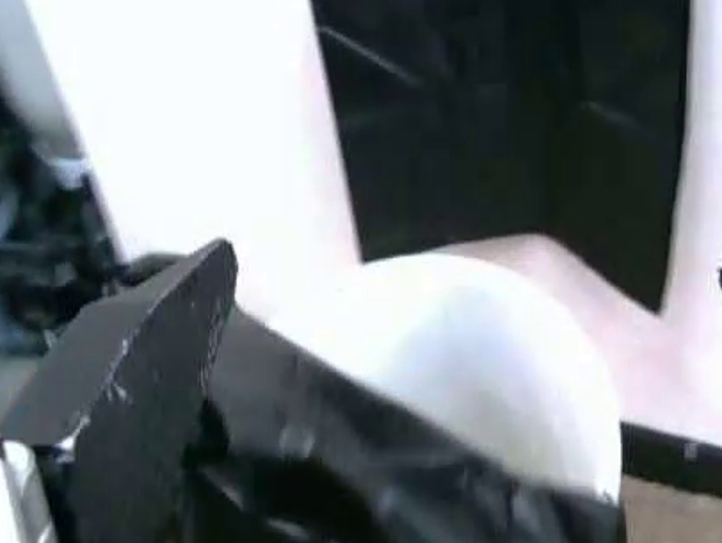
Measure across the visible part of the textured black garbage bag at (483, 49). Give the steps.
True size ≈ 27.1 cm
Endpoints: (321, 38), (684, 63)
Size in the image = √((684 − 321)² + (63 − 38)²) = 364 px
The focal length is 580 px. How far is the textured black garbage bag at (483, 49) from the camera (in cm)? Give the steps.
Distance = focal length × true size ÷ size in the image = 580 × 27.1 ÷ 364 = 43.2 cm
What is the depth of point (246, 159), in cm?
64.7
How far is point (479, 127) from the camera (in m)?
0.484
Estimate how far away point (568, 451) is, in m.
0.368
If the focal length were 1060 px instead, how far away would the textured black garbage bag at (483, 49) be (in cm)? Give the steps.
Distance = focal length × true size ÷ size in the image = 1060 × 27.1 ÷ 364 = 78.9 cm
